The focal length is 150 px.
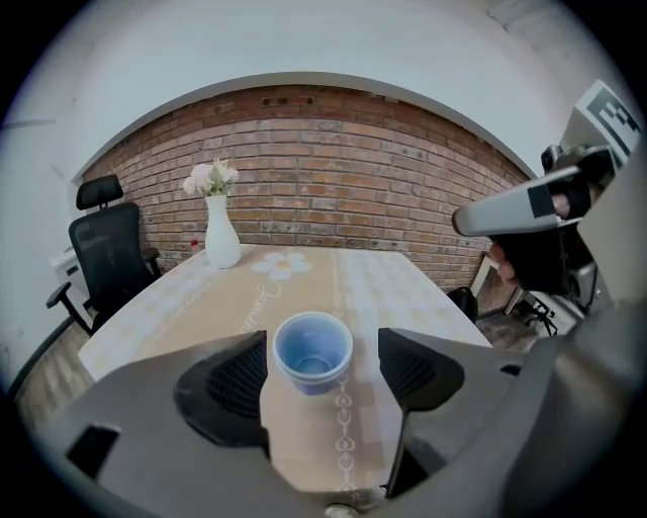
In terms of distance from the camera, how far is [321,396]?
0.148 meters

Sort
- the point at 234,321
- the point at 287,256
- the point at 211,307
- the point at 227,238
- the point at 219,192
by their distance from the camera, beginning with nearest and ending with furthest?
the point at 234,321 → the point at 211,307 → the point at 219,192 → the point at 227,238 → the point at 287,256

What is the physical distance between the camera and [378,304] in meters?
0.314

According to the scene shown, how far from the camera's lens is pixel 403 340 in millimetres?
65

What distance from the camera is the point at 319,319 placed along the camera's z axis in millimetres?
162

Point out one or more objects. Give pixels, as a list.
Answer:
- container (311,350)

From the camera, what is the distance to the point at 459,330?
9.17 inches

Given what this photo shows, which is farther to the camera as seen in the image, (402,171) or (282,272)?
(402,171)

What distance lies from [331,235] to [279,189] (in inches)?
12.70

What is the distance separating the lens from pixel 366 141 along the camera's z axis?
1.866 ft

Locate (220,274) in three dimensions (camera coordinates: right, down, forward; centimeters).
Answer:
(-28.3, 4.6, 37.0)

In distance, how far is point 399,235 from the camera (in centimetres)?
75.0

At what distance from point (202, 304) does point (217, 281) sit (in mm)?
87

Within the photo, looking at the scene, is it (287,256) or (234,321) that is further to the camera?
(287,256)

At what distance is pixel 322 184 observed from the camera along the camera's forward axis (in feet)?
2.113

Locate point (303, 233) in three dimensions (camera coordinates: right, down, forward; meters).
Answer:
(-0.101, -0.120, 0.731)

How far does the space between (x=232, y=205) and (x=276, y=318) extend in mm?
652

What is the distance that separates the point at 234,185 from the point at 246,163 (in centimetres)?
11.9
